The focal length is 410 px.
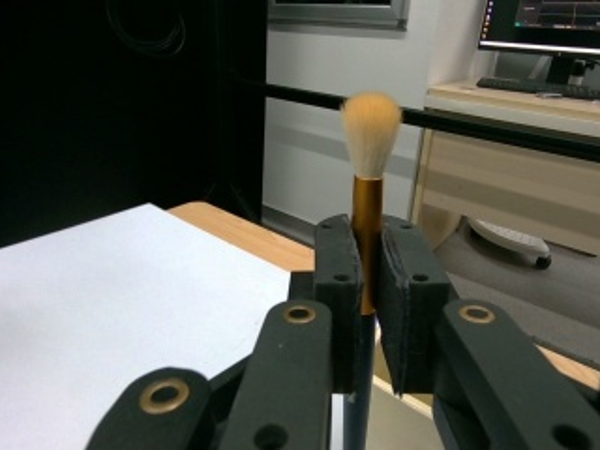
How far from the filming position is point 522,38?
4.727 ft

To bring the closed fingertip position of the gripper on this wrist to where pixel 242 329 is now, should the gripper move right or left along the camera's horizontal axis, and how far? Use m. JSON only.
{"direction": "left", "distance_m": 0.075}

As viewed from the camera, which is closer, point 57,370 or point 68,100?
point 57,370

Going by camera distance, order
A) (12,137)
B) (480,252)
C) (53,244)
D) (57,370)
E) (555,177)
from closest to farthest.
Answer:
(57,370), (53,244), (555,177), (12,137), (480,252)

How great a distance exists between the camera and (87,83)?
1.382 meters

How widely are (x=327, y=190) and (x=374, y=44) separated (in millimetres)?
622

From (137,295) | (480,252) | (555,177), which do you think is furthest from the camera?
(480,252)

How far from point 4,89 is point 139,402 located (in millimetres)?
1490

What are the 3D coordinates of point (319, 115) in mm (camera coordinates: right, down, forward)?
(85, -456, 1690)

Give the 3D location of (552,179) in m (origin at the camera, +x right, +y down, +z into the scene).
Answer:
(0.771, -0.141, 1.190)

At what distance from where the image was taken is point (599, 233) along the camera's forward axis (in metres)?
1.157

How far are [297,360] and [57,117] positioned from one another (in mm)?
1547

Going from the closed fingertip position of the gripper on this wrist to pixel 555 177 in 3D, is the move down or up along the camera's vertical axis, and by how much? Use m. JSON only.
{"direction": "up", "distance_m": 0.152}

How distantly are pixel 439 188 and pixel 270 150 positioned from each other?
2.709ft

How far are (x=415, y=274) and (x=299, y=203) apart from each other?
1.830 m

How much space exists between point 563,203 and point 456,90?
491 millimetres

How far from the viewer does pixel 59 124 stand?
135.8 centimetres

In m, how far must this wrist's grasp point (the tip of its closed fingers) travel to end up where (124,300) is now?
0.419

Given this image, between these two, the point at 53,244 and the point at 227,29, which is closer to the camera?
the point at 53,244

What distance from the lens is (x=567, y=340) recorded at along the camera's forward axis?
4.361 feet

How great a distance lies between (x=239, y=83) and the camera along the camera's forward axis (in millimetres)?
1524

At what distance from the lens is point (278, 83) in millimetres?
1739

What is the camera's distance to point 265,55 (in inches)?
57.09

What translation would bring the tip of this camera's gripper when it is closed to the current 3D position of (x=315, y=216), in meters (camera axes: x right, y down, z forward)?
(0.060, -0.045, 1.752)

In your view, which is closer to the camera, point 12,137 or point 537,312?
point 12,137

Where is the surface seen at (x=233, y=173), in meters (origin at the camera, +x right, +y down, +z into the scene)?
(-0.273, -0.215, 1.718)

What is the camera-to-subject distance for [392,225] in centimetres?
10.5
